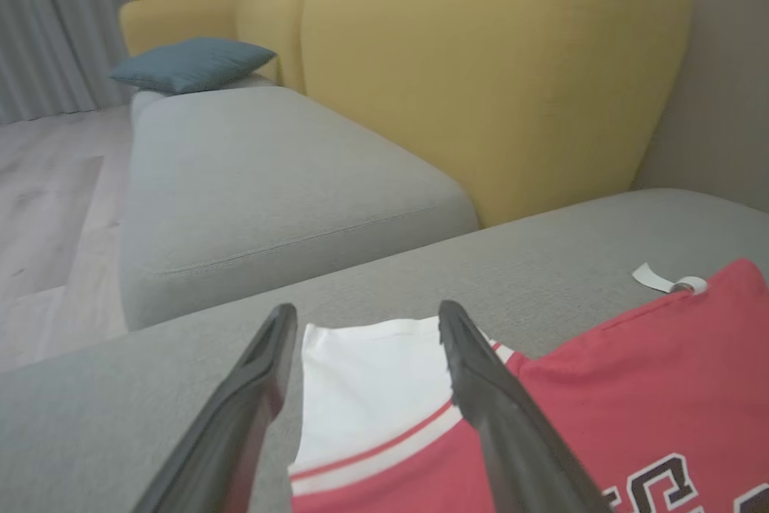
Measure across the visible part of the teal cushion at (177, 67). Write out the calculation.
Actual size ~ 64.9 cm
Edge pixels: (110, 76), (275, 54)
Apparent size = sqrt((275 - 110)**2 + (76 - 54)**2) = 166 px
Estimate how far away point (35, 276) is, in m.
1.001
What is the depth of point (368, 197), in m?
0.554
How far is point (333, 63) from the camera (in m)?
1.068
